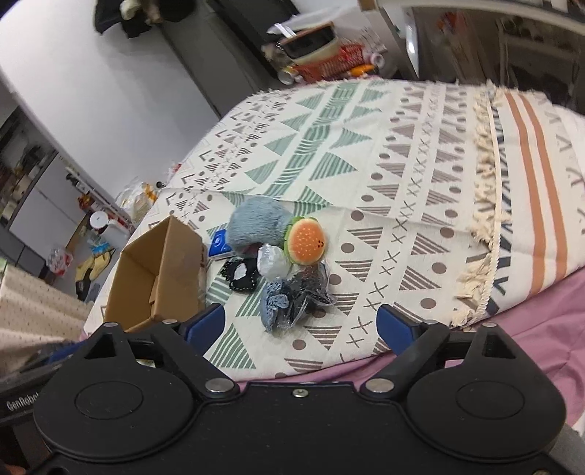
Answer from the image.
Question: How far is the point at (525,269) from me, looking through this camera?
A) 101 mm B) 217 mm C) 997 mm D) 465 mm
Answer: B) 217 mm

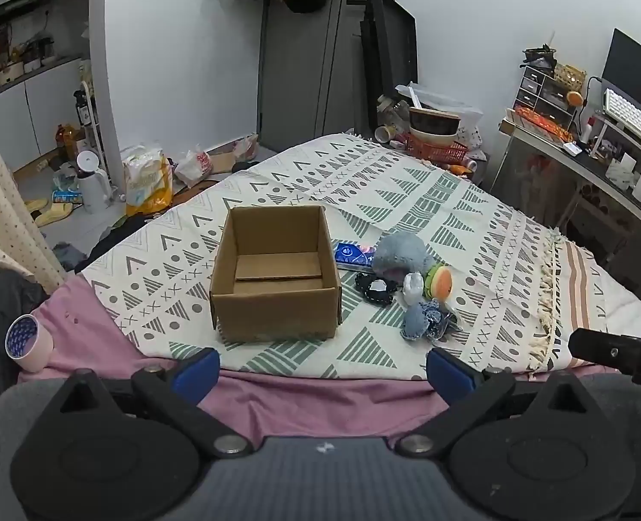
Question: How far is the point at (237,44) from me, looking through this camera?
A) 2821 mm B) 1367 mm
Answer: B) 1367 mm

